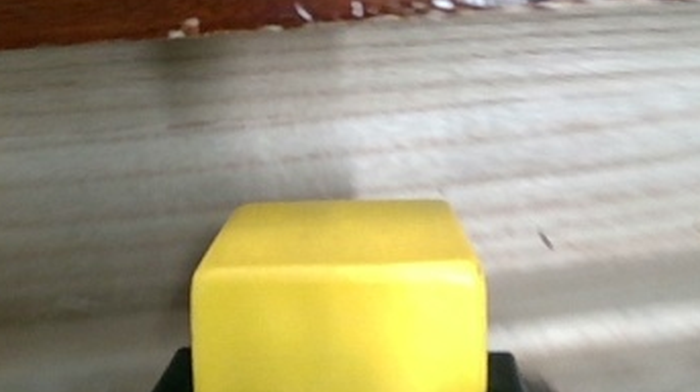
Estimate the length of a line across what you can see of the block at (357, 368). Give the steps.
Real size ≈ 5.0 cm
Endpoints: (192, 376), (485, 362)
Size in pixels = √((485 - 192)² + (376 - 362)²) = 293 px
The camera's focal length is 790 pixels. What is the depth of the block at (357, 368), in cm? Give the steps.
Distance = focal length × real size / size in pixels = 790 × 5.0 / 293 = 13.5 cm
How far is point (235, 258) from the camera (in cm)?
14.0
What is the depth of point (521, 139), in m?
0.249
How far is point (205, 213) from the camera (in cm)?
24.0
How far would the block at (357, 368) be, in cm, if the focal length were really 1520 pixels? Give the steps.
Distance = focal length × real size / size in pixels = 1520 × 5.0 / 293 = 25.9 cm
